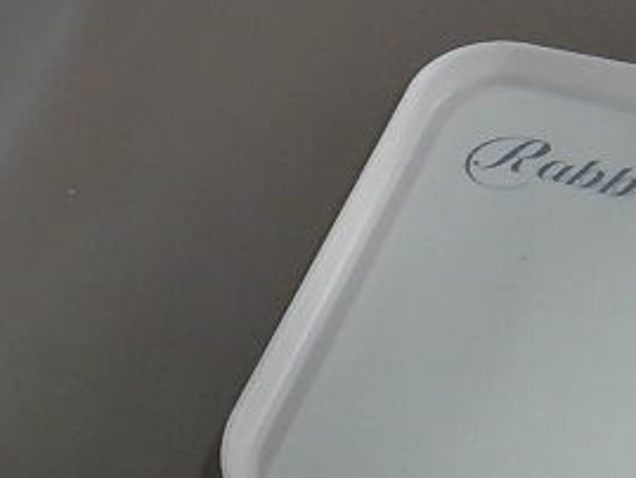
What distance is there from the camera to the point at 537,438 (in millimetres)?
341

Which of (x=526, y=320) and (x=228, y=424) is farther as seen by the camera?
(x=526, y=320)

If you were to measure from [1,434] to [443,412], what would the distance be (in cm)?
14.6

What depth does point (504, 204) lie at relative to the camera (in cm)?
39.8

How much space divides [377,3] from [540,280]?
157mm

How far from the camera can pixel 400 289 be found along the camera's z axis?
37.8 centimetres

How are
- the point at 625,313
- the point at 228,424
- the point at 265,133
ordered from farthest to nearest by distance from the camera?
the point at 265,133, the point at 625,313, the point at 228,424

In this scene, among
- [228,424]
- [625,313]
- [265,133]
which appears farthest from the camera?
[265,133]

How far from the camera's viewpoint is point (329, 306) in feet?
1.224

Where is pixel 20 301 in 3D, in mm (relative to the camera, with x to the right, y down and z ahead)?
(-109, 23, 390)

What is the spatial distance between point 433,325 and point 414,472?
0.177ft

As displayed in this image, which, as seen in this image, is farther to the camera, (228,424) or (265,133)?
(265,133)

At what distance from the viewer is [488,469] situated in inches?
13.19

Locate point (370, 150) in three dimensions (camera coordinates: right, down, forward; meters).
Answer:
(0.019, -0.034, 0.421)

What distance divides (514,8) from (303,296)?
0.553 ft

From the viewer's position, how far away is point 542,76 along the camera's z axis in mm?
430

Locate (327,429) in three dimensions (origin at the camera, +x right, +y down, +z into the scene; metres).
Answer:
(0.003, 0.060, 0.347)

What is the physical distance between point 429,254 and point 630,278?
66 millimetres

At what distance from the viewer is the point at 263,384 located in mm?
352

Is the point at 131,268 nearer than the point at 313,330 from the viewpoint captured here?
No

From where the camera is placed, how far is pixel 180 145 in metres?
0.432

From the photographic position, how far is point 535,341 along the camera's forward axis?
1.187ft
